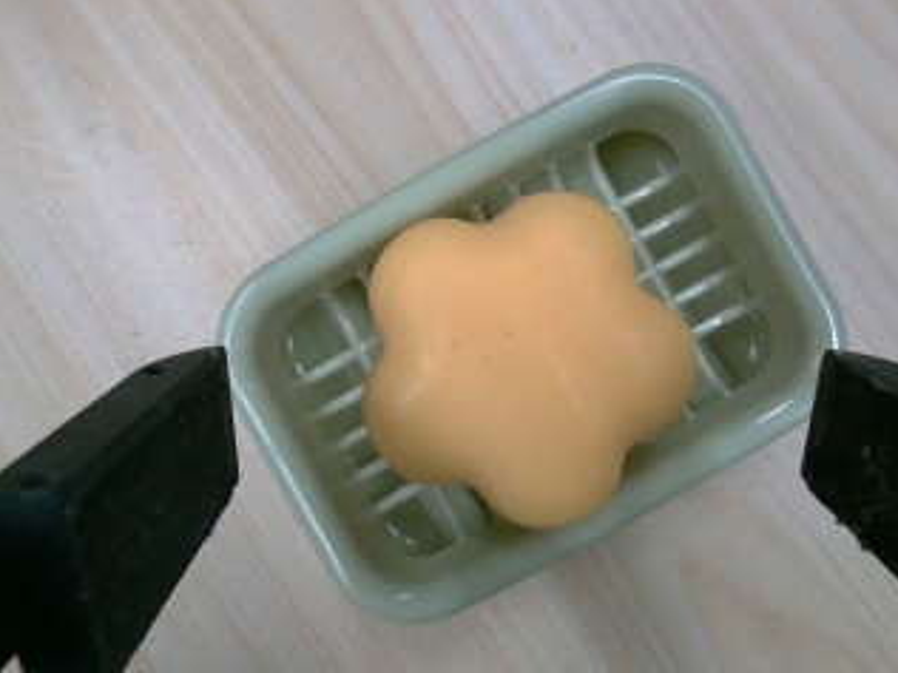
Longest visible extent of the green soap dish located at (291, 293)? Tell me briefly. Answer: It measures roughly 4.8 inches.
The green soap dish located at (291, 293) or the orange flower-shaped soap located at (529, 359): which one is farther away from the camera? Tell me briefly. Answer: The green soap dish, I'd say.
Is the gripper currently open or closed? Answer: It is open.
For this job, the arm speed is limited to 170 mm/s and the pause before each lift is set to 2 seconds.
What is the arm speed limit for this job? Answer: The arm speed limit for this job is 170 mm/s.
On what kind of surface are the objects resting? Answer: They are resting on a light surface with a wood-grain pattern.
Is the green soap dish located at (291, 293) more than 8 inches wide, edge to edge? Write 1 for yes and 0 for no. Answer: 0
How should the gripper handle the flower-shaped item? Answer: It should grasp the item gently by opposite sides, as its smooth surface may be slippery.
